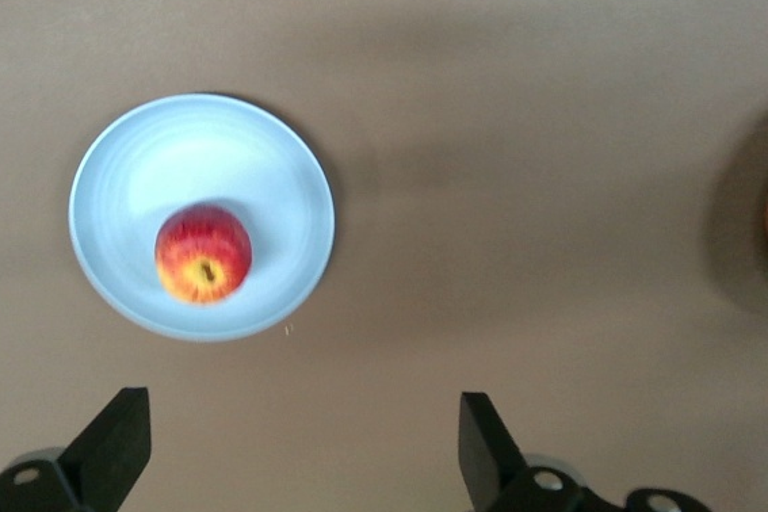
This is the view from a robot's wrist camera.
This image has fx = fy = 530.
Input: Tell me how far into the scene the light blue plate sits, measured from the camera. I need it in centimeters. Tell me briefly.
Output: I'd say 40.3 centimeters.
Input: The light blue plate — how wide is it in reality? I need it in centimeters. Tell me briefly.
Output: About 20.1 centimeters, judging by the image.
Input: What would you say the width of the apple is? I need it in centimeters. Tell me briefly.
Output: Roughly 6.8 centimeters.
